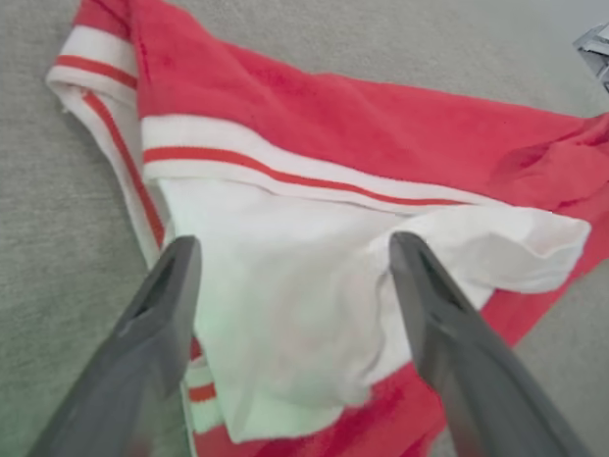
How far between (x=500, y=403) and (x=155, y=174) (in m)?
0.109

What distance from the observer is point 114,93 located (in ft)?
0.476

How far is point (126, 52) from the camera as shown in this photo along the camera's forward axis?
14.9cm

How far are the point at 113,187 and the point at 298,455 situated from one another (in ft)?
0.301

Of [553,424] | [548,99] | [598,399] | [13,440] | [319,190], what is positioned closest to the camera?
[553,424]

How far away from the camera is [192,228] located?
0.462ft

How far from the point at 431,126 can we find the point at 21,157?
18.3 cm

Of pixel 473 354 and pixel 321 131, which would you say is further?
pixel 321 131

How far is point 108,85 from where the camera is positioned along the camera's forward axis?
144 mm

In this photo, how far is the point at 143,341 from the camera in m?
0.077

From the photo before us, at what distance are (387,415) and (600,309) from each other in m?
0.200

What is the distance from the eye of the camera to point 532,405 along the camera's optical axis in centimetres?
6.7

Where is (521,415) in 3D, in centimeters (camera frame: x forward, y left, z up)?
(6.6, -2.8, -2.4)

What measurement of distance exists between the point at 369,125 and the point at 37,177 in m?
0.126

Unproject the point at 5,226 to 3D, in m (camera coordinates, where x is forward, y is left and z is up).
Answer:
(0.124, 0.077, 0.001)

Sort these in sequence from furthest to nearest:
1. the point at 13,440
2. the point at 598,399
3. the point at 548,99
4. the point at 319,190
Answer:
the point at 548,99
the point at 598,399
the point at 319,190
the point at 13,440

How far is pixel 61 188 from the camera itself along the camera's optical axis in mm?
135

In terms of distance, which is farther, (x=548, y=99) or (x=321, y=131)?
(x=548, y=99)

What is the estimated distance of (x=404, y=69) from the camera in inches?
10.61

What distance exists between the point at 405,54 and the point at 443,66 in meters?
0.037

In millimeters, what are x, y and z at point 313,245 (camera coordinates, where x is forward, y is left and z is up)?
(156, -3, -5)

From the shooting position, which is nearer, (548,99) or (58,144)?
(58,144)

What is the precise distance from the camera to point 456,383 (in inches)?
2.99
